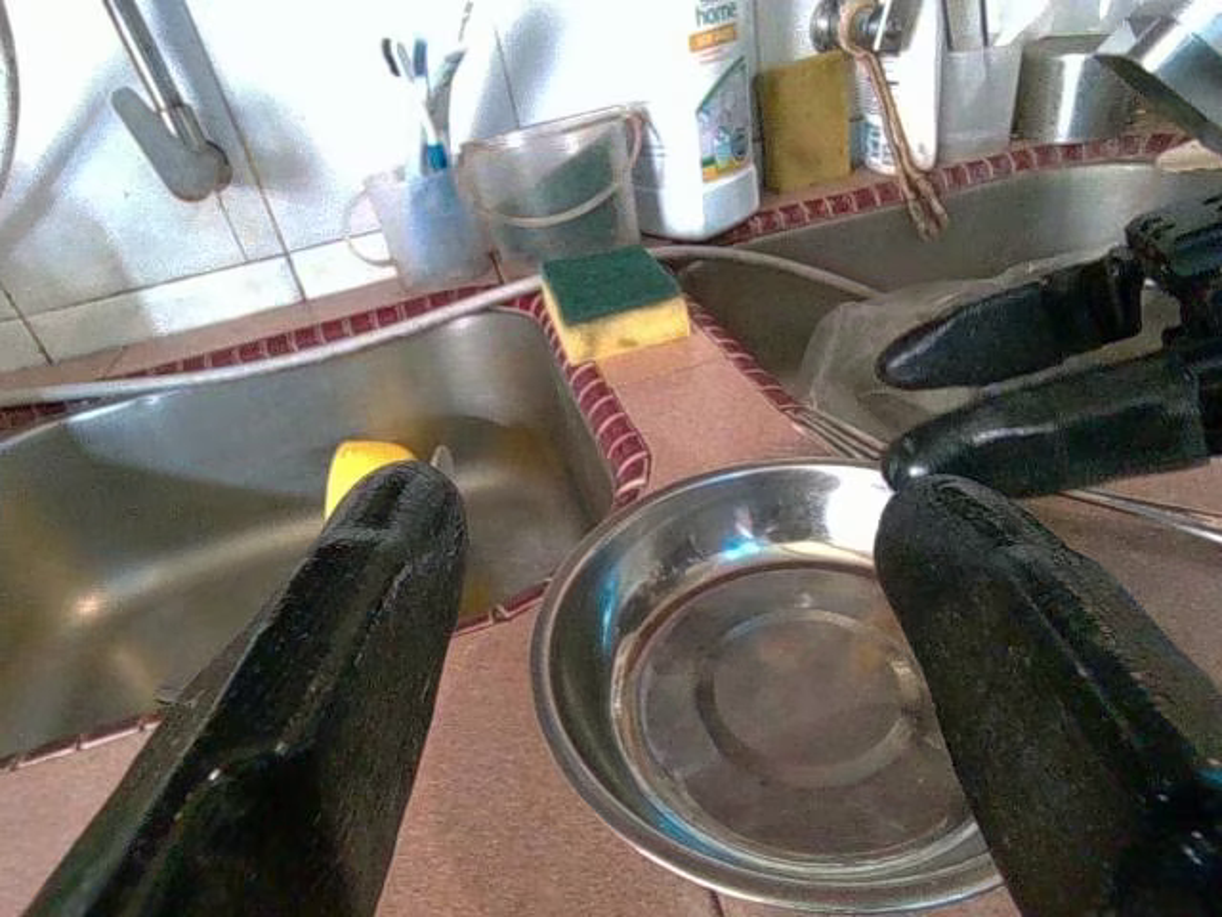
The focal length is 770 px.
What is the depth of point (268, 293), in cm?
57.6
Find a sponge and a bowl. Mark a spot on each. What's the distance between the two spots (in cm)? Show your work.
Sponge: at (613, 300), depth ≈ 40.9 cm
Bowl: at (736, 707), depth ≈ 21.4 cm
Difference in the image plane ≈ 15.5 cm
Depth difference = 40.9 − 21.4 = 19.5 cm
Distance = √(difference in the image plane² + depth difference²) = √(15.5² + 19.5²) = 24.9 cm
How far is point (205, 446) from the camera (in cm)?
53.2
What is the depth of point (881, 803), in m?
0.183
